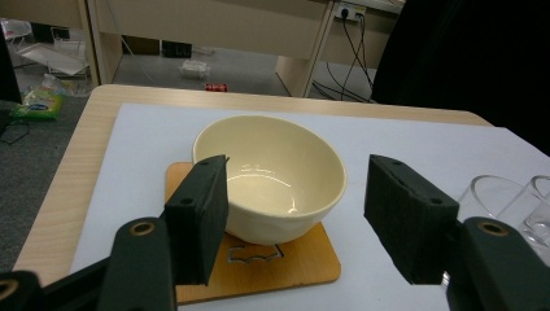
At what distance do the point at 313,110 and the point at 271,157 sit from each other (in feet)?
0.789

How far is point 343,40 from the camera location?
169.5 centimetres

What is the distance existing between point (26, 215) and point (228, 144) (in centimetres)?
101.1

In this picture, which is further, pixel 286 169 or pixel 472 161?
pixel 472 161

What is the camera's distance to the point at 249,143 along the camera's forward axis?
268mm

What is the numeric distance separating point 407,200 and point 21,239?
3.684 ft

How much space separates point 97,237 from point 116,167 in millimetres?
78

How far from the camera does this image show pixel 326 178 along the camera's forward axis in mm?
246

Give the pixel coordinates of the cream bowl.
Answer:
(270,175)

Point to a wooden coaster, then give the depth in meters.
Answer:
(279, 263), 0.223 meters

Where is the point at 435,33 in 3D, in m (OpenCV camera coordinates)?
(0.778, -0.595, 1.347)

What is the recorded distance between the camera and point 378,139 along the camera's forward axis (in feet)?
1.380

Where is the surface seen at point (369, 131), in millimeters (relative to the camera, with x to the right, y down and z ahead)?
(146, -38, 433)

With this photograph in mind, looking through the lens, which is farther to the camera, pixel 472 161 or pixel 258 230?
pixel 472 161

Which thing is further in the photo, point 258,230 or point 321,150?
point 321,150

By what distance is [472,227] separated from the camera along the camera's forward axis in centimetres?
6.5

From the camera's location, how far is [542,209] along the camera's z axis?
228 millimetres

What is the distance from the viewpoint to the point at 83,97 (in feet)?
4.782

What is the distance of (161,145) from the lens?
1.004 feet
